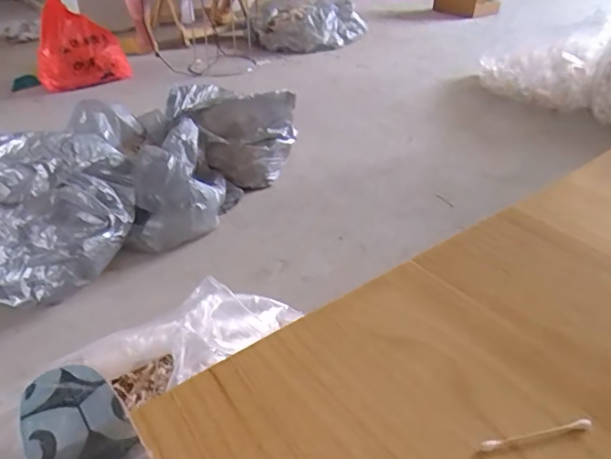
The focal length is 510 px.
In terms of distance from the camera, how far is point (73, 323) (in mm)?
1049

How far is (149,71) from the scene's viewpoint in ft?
7.71

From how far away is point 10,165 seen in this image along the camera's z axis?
110.8 cm

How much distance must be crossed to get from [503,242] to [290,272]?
2.590 feet

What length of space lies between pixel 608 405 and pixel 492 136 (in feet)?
5.18

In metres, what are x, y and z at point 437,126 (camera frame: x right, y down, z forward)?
(0.479, -0.374, 1.900)

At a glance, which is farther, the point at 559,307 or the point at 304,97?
the point at 304,97

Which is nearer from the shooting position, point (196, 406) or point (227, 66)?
point (196, 406)

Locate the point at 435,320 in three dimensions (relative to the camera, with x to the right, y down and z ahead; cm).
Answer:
(9.6, 6.7, 38.7)

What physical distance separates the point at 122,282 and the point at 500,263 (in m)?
0.96

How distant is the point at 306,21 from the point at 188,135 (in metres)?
1.49

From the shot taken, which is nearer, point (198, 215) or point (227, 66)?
point (198, 215)

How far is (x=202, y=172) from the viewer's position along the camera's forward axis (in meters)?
1.48

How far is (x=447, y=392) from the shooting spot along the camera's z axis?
33.2cm

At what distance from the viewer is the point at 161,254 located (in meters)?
1.26

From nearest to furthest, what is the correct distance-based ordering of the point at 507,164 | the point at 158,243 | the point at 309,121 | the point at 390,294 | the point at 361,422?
the point at 361,422 < the point at 390,294 < the point at 158,243 < the point at 507,164 < the point at 309,121

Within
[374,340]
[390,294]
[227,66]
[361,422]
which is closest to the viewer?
[361,422]

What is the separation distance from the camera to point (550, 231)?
1.571 feet

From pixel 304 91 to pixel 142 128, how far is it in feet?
2.81

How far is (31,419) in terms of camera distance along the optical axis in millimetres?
295

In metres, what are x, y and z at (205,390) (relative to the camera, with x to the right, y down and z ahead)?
(-0.065, 0.105, 0.330)

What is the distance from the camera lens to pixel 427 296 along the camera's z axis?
40.9 cm

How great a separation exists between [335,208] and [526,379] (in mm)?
1096
